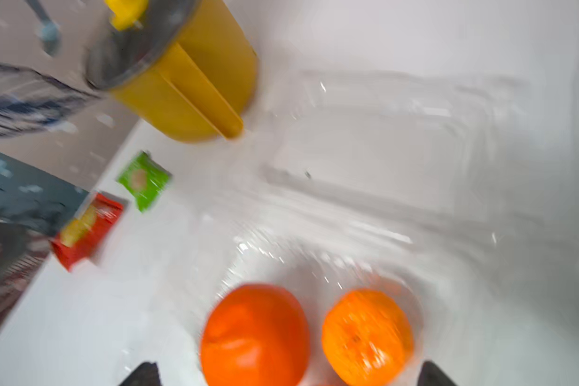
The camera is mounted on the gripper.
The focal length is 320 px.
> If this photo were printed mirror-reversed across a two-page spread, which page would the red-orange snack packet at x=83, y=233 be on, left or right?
right
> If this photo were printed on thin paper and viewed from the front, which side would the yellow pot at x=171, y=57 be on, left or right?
left
